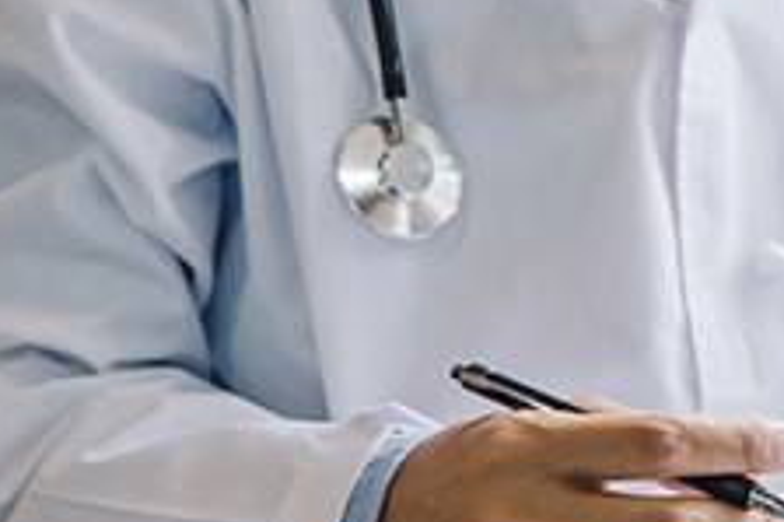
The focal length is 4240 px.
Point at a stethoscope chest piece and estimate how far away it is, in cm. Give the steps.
Location: (400, 176)
Endpoints: (351, 131), (449, 222)
Size in pixels = sqrt((449 - 351)**2 + (222 - 131)**2) = 134 px
True size ~ 4.4 cm
Distance = focal length * true size / size in pixels = 4240 * 4.4 / 134 = 139.2 cm
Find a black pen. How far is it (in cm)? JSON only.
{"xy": [547, 401], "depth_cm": 131.4}
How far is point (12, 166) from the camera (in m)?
1.390
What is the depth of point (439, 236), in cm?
142.0
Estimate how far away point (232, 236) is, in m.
1.442
